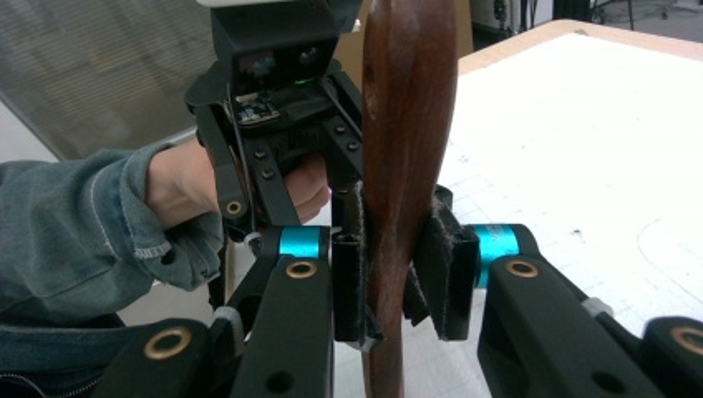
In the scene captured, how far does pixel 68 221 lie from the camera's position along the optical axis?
275 mm

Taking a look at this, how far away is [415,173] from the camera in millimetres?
79

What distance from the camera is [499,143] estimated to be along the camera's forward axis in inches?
14.02

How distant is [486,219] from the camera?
28.5 centimetres

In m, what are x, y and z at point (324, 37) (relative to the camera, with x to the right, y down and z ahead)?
(-0.012, -0.071, 0.159)

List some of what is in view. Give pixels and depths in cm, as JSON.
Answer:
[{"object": "denim sleeve", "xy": [73, 224], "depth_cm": 27.6}]

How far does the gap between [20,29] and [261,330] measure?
8.843 ft

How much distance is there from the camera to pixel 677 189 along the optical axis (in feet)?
0.83

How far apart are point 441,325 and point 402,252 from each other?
0.02 meters

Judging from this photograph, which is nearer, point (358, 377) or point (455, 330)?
point (455, 330)

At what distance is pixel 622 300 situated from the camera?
0.21 metres

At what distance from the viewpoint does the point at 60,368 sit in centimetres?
30.4

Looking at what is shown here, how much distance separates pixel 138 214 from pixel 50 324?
144 millimetres

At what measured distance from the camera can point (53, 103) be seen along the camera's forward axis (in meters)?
2.07

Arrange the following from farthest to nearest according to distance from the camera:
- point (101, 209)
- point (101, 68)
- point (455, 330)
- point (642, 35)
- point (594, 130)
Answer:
point (101, 68), point (642, 35), point (594, 130), point (101, 209), point (455, 330)

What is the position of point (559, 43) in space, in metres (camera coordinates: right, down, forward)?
(0.282, -0.210, 0.487)

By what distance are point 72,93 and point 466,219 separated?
2.57 metres

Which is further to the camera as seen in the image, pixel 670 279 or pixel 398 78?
pixel 670 279
